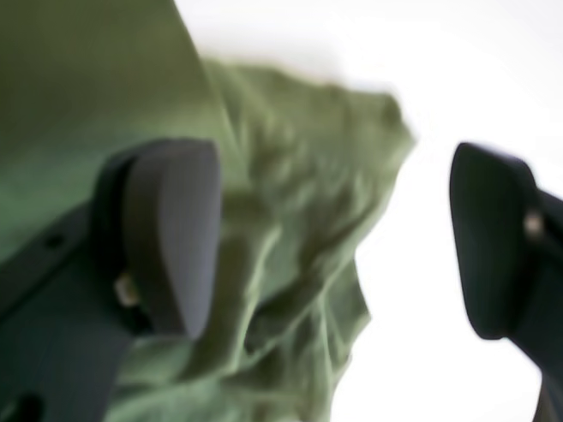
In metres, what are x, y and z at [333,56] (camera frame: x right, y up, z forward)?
(0.024, 0.071, 0.212)

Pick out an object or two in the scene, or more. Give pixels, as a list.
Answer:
- T-shirt [287, 172]

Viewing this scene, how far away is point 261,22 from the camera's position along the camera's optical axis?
197 mm

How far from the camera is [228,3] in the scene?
0.19m

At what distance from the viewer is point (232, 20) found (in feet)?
0.63

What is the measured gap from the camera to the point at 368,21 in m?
0.22

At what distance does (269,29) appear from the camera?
199 mm

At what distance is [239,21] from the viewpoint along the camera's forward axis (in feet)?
0.64

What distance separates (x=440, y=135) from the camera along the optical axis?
247 millimetres

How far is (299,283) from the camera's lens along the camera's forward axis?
0.21 meters

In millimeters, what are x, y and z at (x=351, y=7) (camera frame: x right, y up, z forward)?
(33, 94, 212)
